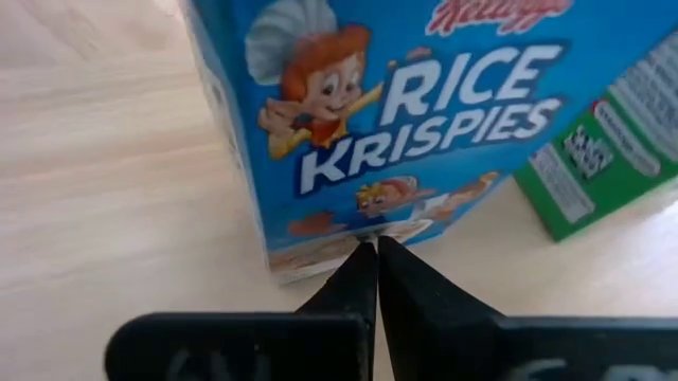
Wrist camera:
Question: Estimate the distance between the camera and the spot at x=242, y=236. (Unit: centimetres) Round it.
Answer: 13

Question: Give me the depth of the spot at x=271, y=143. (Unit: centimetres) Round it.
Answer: 6

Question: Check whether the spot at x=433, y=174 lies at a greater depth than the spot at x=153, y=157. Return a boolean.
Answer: false

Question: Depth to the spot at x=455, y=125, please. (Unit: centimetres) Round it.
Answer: 6

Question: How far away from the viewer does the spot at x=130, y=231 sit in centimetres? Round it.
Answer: 13

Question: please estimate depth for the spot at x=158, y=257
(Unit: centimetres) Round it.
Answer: 13

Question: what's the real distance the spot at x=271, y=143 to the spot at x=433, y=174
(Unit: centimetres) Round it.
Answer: 4

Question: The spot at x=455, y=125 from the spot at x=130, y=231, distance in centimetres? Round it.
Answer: 12

